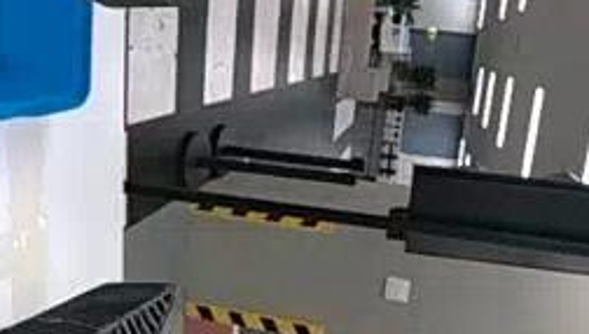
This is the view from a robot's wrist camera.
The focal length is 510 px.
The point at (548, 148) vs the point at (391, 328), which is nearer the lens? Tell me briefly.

The point at (391, 328) is the nearer one.

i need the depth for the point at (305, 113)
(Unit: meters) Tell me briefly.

Roughly 5.20 meters from the viewpoint.

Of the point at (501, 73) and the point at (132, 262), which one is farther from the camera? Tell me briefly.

The point at (501, 73) is further.

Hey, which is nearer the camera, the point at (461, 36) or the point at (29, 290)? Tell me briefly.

the point at (29, 290)

